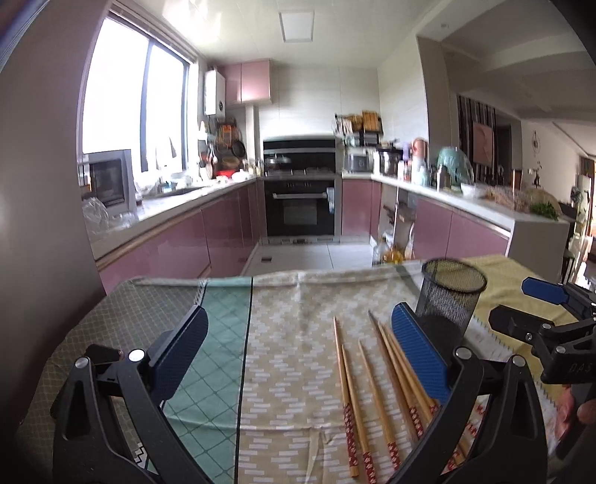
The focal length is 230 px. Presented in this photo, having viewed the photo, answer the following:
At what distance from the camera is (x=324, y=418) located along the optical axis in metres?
0.166

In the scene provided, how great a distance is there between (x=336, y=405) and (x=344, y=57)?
3071 mm

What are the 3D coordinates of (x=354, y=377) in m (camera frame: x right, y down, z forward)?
(0.060, 0.148, 0.212)

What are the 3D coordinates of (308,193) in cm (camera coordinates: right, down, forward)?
(9.3, -50.8, 238.5)

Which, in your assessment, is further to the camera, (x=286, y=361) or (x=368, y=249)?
(x=368, y=249)

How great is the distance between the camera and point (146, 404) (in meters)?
0.039

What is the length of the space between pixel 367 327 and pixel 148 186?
1.464m

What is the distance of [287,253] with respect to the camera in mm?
2364

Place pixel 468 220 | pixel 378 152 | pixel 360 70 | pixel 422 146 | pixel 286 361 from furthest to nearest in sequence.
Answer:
pixel 360 70 > pixel 378 152 > pixel 422 146 > pixel 468 220 > pixel 286 361

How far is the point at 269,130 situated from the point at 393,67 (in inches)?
67.90

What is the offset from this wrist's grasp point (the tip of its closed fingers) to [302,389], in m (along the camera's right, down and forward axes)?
(0.003, 0.118, 0.071)

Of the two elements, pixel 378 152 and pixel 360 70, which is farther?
pixel 360 70

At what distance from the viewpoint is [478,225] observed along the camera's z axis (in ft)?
2.443

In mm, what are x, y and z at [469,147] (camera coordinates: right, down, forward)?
(2626, -1452, 2595)

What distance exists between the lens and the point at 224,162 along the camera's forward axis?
2542mm

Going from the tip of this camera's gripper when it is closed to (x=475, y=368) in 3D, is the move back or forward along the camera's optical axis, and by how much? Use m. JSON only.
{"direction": "back", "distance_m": 0.080}

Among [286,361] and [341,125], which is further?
[341,125]

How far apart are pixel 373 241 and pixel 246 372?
7.813 feet

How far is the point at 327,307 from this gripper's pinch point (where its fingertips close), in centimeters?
22.0

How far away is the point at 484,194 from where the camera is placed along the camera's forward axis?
0.897m

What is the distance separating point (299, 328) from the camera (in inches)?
11.61

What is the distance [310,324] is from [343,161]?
2729mm

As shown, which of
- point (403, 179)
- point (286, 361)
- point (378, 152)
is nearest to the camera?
point (286, 361)

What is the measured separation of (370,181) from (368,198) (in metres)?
0.195

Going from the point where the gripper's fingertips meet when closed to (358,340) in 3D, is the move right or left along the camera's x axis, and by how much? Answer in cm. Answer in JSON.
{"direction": "right", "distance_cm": 7.5}

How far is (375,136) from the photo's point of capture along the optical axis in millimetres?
2613

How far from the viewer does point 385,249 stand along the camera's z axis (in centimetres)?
177.6
